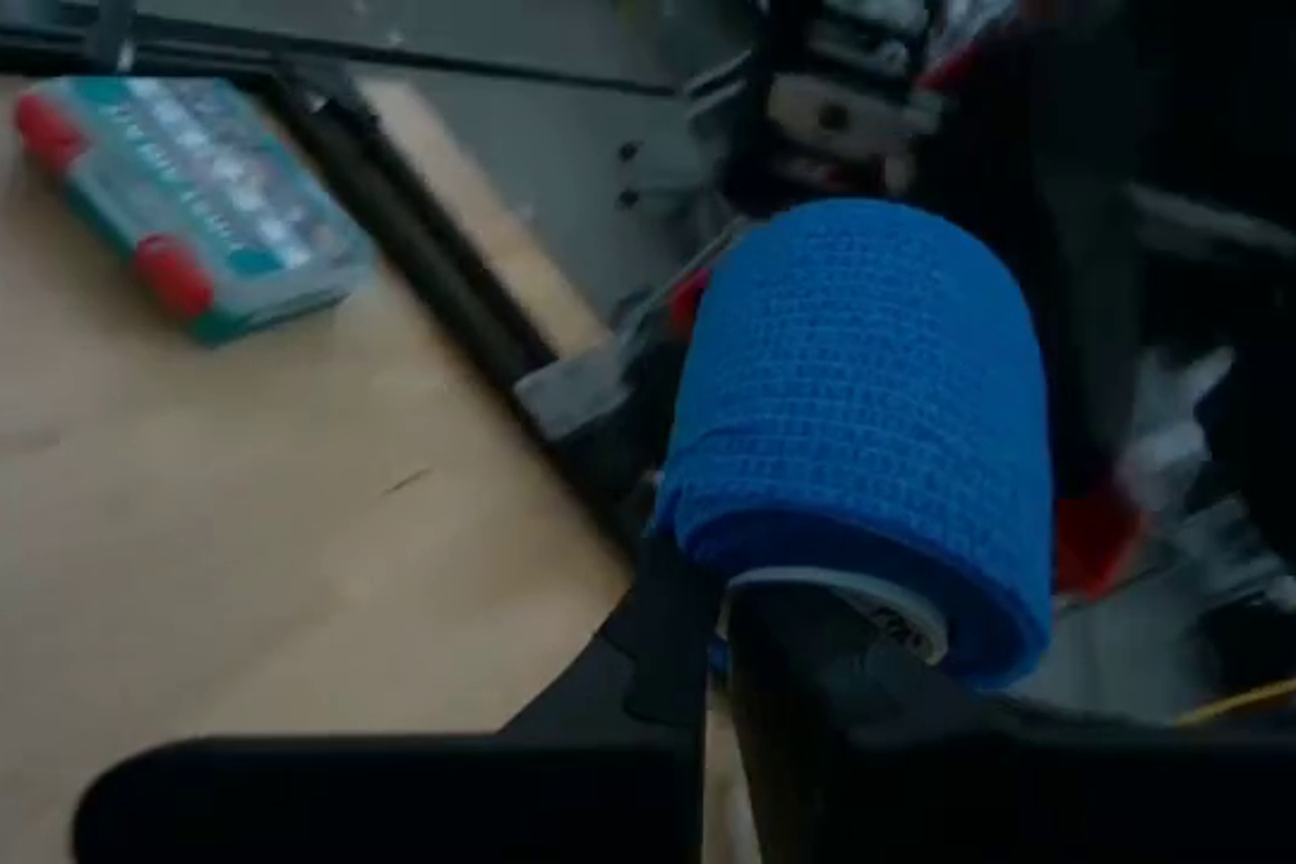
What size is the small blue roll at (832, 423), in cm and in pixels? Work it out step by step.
Actual size ≈ 4.8 cm
Edge pixels: (682, 391), (1049, 469)
Size in pixels = √((1049 − 682)² + (469 − 391)²) = 375 px
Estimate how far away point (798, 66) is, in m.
0.159
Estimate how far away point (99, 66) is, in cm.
43.8
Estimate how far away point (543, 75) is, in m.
3.232
